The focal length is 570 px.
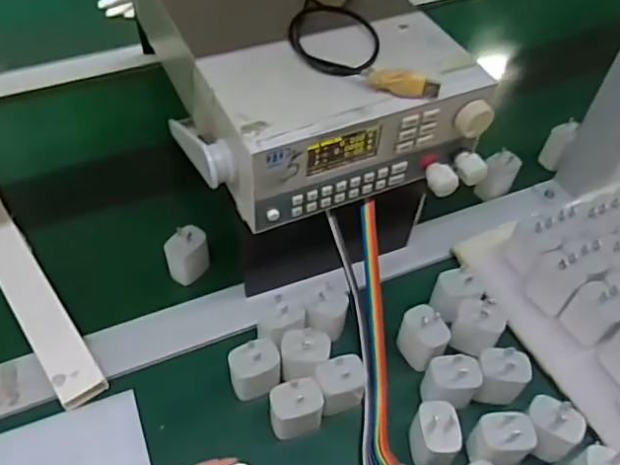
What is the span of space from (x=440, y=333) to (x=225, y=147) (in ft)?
0.774

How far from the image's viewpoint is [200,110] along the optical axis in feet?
1.696

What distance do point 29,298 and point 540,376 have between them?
47.0cm

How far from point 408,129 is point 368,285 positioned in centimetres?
14.3

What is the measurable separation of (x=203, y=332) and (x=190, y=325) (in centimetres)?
1.5

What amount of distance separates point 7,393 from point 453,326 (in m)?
0.397

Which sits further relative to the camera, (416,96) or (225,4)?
(225,4)

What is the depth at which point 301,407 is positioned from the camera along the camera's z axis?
0.444m

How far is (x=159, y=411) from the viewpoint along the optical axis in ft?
1.568

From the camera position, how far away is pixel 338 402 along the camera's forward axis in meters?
0.479

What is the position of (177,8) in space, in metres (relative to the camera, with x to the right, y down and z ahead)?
(-0.148, -0.251, 0.632)

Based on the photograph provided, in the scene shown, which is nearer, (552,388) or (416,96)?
(416,96)

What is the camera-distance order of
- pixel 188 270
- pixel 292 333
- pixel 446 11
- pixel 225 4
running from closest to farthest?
1. pixel 292 333
2. pixel 188 270
3. pixel 225 4
4. pixel 446 11

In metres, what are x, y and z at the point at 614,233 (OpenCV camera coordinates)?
(0.287, 0.001, 0.549)

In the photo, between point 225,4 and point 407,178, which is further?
point 225,4

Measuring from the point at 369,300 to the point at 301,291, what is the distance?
2.51 inches

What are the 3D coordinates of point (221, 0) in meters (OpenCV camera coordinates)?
(-0.101, -0.262, 0.641)

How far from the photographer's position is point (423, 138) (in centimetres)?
46.0

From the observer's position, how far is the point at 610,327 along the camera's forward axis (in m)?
0.502

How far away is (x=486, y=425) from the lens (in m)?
0.438

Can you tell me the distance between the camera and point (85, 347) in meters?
0.497

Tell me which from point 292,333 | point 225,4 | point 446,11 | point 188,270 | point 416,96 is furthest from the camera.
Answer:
point 446,11

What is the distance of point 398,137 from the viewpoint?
0.451 meters
